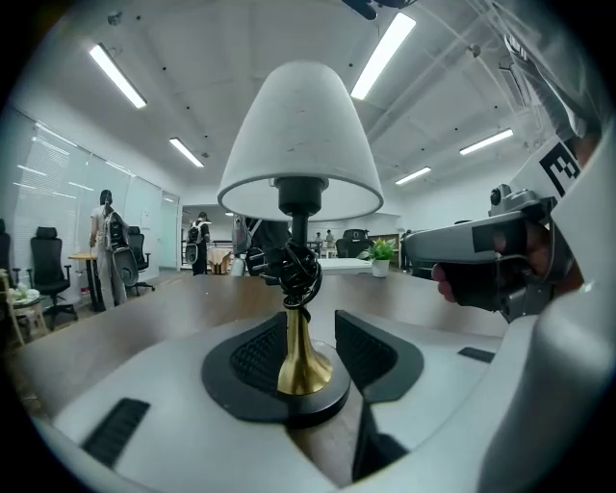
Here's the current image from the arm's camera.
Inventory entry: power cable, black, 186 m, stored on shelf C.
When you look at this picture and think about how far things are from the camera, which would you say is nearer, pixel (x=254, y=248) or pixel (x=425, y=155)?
pixel (x=254, y=248)
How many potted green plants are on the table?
There is one potted green plant on the table.
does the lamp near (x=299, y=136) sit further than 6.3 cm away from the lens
yes
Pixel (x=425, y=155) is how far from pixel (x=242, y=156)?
approximately 500.3 cm
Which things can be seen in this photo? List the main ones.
Table lamp, gripper, table, potted plant, office chairs, people, ceiling lights
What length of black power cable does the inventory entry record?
The entry records 186 m of black power cable.
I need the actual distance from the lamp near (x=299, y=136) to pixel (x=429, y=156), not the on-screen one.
approximately 502.9 cm
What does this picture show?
A fisheye view of a table lamp with a white shade and a gold-coloured base standing between dark gripper fingers on a table, in an office with people and chairs in the background.
